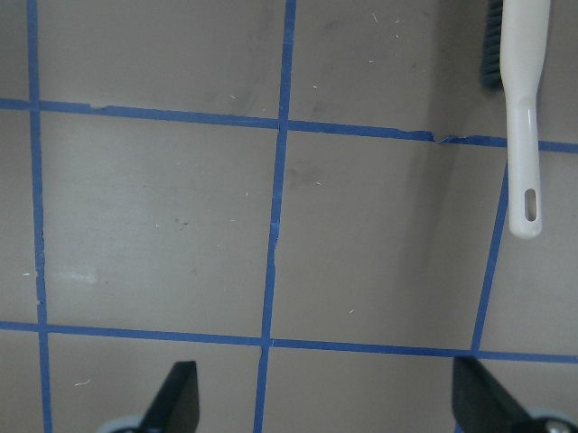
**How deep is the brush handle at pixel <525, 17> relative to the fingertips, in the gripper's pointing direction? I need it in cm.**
approx. 21.7 centimetres

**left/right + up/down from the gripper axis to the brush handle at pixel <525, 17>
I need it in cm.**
18.4 centimetres right; 20.6 centimetres up

